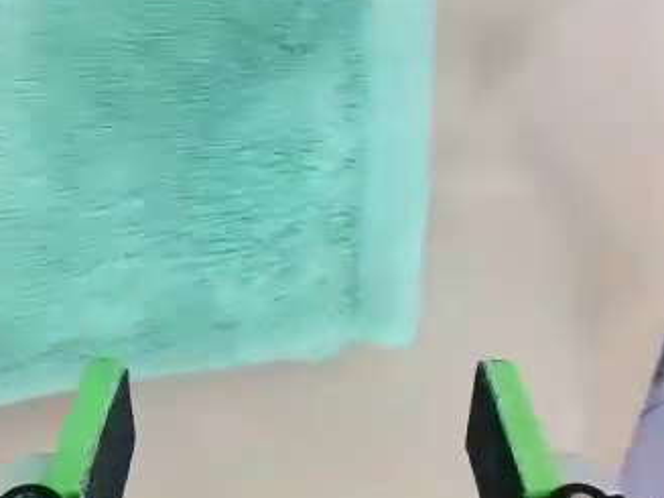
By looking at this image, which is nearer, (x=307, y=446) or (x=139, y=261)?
(x=139, y=261)

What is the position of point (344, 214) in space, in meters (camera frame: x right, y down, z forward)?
(0.003, -0.009, 0.204)

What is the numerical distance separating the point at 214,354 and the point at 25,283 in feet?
0.190

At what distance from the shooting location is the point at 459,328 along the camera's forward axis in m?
0.241

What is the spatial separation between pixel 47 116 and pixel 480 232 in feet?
0.437

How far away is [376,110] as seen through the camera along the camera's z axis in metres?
0.195

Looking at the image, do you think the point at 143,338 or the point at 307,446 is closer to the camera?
the point at 143,338

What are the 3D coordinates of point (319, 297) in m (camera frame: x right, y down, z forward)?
(-0.003, 0.014, 0.212)

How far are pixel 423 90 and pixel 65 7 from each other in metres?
0.097

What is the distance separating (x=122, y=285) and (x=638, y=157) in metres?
0.177

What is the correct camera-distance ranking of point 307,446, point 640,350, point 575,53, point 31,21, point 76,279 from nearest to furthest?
point 31,21
point 76,279
point 575,53
point 307,446
point 640,350

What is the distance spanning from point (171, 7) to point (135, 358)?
3.76 inches

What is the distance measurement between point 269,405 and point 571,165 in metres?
0.123

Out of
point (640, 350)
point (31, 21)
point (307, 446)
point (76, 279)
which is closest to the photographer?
point (31, 21)

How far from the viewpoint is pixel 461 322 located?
0.240m

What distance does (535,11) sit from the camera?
204 mm

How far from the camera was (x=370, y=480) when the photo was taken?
255 millimetres

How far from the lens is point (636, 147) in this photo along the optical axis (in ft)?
0.794

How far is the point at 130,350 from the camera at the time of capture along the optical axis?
0.196m

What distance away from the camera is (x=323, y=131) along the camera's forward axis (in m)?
0.191

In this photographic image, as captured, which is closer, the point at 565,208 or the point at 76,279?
the point at 76,279

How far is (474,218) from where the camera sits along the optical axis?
22.4 cm

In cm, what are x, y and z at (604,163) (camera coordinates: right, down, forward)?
(9.3, -2.8, 23.8)
